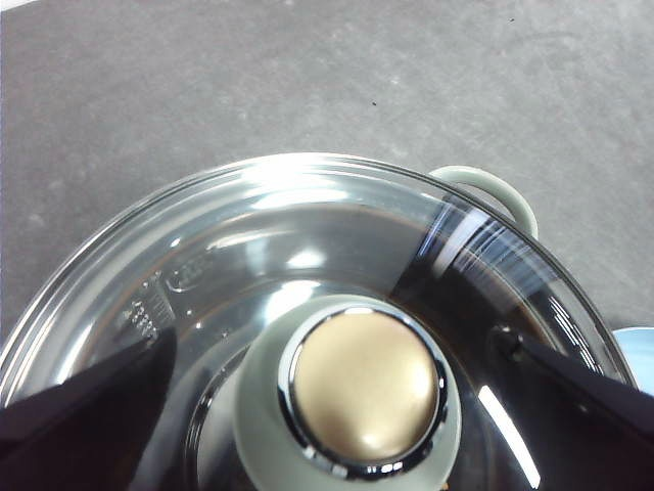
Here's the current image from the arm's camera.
Operator: Measure the sideways offset of the knob @ [349, 386] from the jaws. Give it in centimetres. Positive means right.
Robot: +0.4
Operator: If I want the jaws centered on the knob @ [349, 386] vertically in the wrist view, how far up or down do I go? Give it in centimetres. Use signs: + is up.
Robot: -0.6
